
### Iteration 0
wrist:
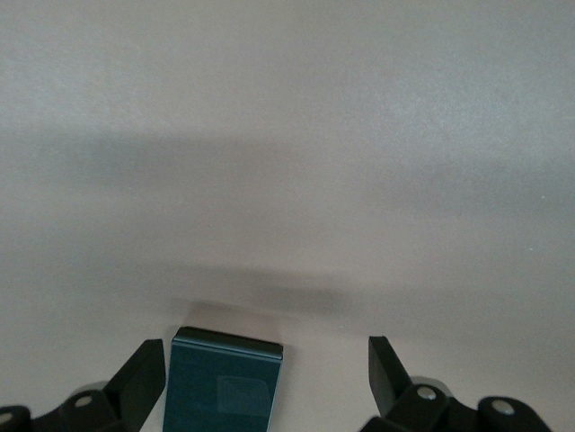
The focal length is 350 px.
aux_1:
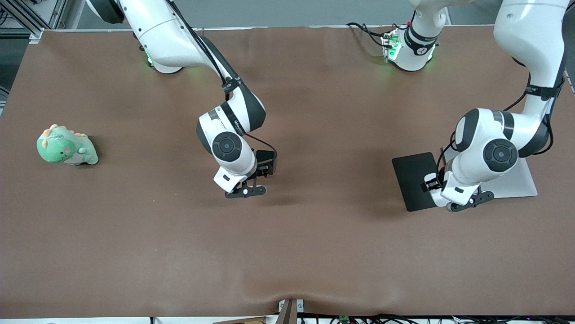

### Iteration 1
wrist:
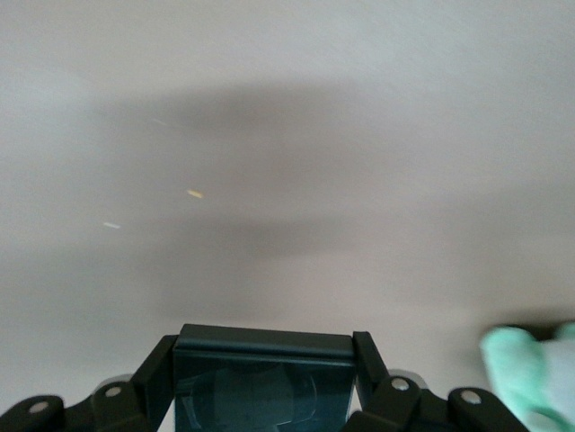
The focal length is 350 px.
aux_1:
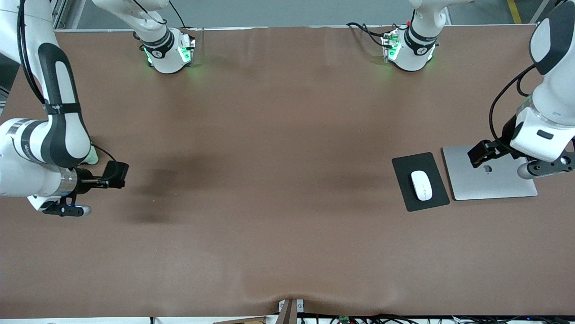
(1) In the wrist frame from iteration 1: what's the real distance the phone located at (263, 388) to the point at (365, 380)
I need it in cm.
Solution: 3.8 cm
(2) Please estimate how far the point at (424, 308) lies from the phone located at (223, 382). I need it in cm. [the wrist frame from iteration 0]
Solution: 13.7 cm
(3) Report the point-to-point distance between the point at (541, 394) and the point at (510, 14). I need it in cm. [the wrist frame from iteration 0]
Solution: 24.0 cm
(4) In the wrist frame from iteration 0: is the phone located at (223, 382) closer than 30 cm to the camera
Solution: yes
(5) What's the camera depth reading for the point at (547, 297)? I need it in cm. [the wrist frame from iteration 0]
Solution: 21.9 cm
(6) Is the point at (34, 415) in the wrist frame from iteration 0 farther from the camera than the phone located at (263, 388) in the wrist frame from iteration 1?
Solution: yes
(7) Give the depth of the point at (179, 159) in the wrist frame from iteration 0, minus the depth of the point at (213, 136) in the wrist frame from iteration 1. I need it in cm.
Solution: -5.9 cm
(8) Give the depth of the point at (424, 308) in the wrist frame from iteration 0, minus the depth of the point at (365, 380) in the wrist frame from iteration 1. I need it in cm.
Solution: 9.8 cm
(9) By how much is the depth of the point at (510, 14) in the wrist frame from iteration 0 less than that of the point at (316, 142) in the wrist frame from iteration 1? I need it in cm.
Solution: 7.9 cm
